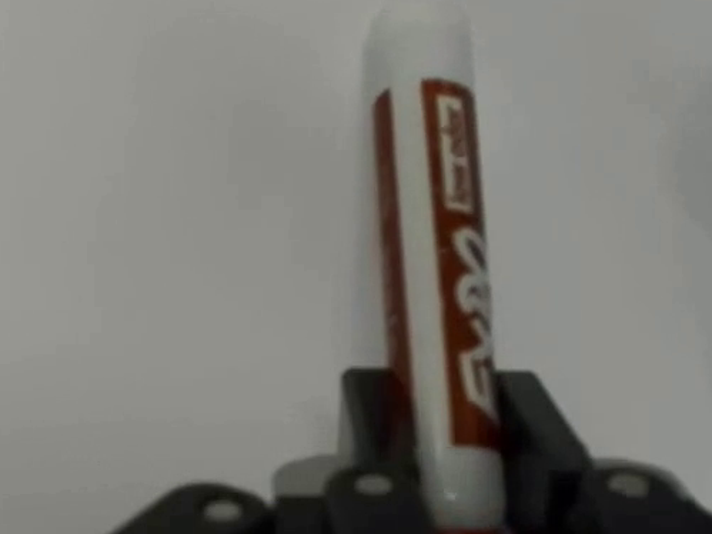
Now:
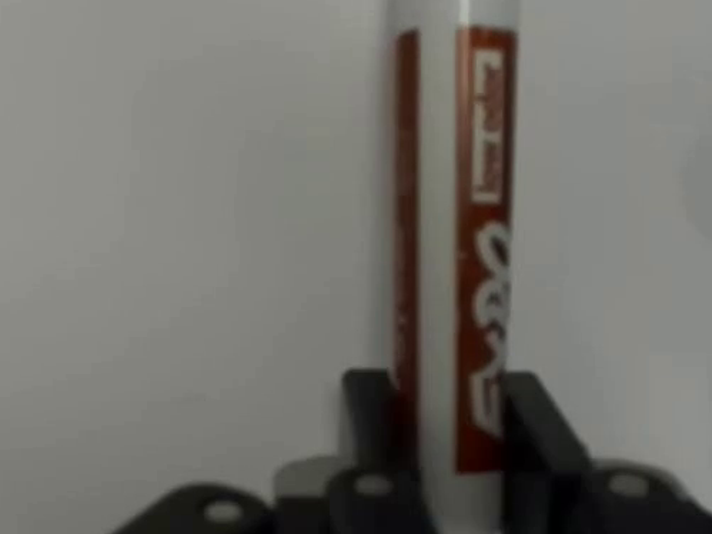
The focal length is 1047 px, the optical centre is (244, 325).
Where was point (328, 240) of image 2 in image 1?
[360, 237]
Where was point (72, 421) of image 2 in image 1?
[145, 402]
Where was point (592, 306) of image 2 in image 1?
[596, 286]
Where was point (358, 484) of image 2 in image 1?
on the gripper
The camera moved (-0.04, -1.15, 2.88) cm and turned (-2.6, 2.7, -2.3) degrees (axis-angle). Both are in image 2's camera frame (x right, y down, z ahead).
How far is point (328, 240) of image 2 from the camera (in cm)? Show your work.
Match in image 1: (360, 237)
Lens distortion: small
Without the rotation = (360, 237) rotated by (2.6, -2.7, 2.3) degrees = (315, 193)
Parallax in y = 193 - 240 = -47 px
Pixels from centre = 193 - 325 = -132 px
Depth = (focal length · move down - pixels from centre · move ahead) / parallax = (1047 · (-1.15) - (-132) · 2.88) / (-47) = (-1204.05 - (-380.16)) / (-47) = -823.89 / (-47) = 17.5 cm
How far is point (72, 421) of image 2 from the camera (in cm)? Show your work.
Match in image 1: (145, 402)
Lens distortion: small
Without the rotation = (145, 402) rotated by (2.6, -2.7, 2.3) degrees = (93, 350)
Parallax in y = 350 - 421 = -71 px
Pixels from centre = 350 - 325 = 25 px
Depth = (focal length · move down - pixels from centre · move ahead) / parallax = (1047 · (-1.15) - 25 · 2.88) / (-71) = (-1204.05 - 72) / (-71) = -1276.05 / (-71) = 18.0 cm
